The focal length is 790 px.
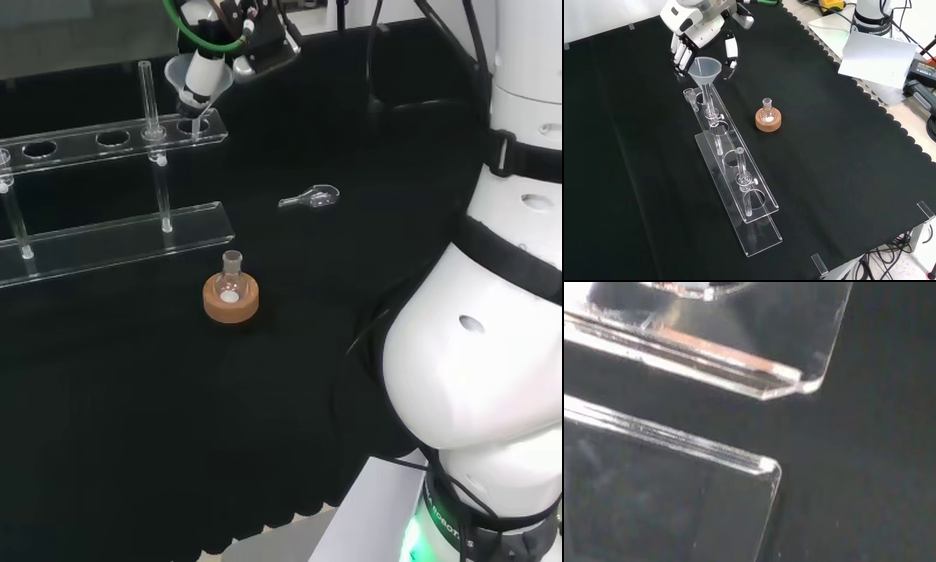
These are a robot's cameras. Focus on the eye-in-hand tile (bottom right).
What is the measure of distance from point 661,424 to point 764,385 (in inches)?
8.12

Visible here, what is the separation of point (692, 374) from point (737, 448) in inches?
7.78

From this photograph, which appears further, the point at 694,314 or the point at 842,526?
the point at 842,526

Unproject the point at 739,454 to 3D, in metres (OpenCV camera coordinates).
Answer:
(-0.005, 0.016, 0.384)

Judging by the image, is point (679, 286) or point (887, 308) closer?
point (679, 286)

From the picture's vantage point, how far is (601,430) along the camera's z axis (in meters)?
0.381

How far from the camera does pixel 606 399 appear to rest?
0.392m

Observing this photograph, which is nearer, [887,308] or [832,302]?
[832,302]

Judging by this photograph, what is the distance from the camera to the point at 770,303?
19.6cm

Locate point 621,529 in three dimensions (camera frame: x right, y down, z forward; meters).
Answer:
(-0.057, 0.049, 0.356)

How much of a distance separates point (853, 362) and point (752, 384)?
0.797 feet

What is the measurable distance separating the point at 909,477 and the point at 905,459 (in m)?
0.010

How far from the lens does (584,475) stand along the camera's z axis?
0.367 metres

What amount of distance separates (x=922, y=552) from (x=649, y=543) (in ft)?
0.419

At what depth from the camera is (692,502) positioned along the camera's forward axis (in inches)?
14.46

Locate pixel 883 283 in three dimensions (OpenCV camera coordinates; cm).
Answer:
(7.6, -7.8, 45.5)

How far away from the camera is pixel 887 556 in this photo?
367mm

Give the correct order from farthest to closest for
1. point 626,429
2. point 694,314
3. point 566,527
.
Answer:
point 626,429, point 566,527, point 694,314

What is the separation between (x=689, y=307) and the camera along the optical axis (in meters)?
0.193

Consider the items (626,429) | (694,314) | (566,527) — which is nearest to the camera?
(694,314)

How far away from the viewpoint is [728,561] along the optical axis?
35.4cm

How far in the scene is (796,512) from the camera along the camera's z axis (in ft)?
1.223

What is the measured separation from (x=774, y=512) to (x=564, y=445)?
10.3 centimetres
